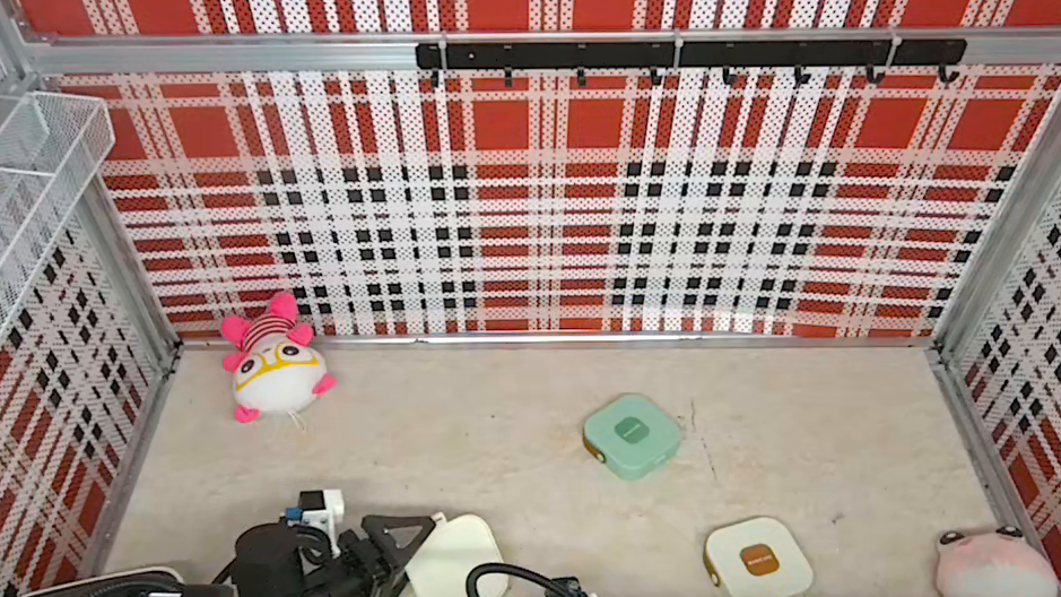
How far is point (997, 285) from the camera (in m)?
1.142
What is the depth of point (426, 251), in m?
1.170
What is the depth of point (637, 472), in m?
1.078
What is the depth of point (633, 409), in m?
1.125
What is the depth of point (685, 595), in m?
0.967
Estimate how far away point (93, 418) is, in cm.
108.9
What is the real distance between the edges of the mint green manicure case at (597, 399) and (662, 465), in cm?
12.9
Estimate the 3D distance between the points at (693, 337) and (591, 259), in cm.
21.7
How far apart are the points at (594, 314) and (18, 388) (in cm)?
76.8
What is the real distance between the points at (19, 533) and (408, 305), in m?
0.588
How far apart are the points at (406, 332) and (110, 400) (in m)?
0.429
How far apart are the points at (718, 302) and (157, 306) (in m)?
0.833
